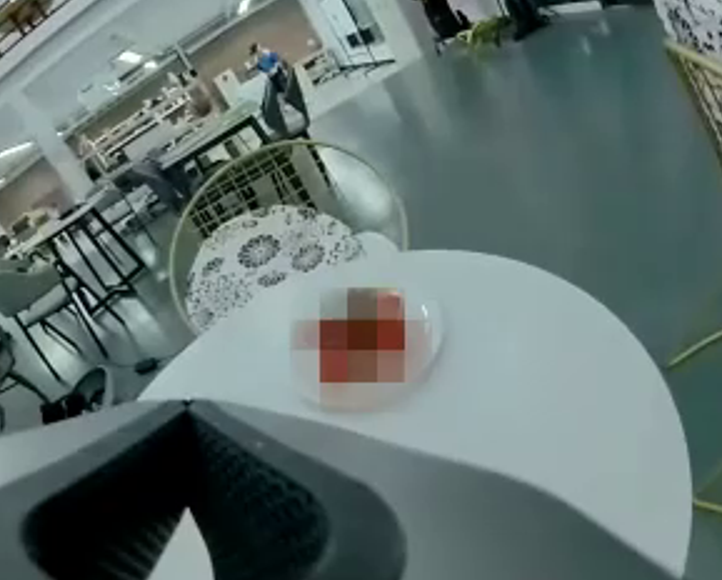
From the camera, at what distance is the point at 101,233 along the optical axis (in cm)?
261.0

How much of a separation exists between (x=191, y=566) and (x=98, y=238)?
300.7 cm

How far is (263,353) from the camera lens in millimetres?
421

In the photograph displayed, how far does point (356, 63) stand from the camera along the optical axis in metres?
5.12

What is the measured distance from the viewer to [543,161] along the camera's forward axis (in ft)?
6.48

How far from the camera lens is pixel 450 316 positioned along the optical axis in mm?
373

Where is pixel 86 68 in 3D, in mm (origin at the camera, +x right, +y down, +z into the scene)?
(-3146, -2715, 3219)

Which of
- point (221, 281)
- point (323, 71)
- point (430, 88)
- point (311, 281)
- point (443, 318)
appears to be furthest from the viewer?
point (323, 71)

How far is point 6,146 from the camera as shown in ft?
10.21

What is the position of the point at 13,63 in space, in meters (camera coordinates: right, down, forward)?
(-3.828, -2.645, 2.582)

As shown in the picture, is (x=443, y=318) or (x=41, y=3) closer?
(x=443, y=318)

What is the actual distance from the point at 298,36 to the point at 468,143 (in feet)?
11.99

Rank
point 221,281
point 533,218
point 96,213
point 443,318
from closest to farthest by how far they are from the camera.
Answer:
point 443,318 → point 221,281 → point 533,218 → point 96,213

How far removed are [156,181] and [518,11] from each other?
11.901 ft

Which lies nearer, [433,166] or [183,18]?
[433,166]

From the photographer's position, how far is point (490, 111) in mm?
2622

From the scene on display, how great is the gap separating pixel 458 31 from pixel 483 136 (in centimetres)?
234.4

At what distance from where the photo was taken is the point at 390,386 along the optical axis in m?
0.33

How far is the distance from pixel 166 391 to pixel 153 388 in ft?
0.10

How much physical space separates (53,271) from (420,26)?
480.1 cm

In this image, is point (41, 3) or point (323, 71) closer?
point (41, 3)

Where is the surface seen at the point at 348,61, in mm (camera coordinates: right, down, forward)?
(28, -3280, 5083)

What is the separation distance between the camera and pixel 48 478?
0.171 feet
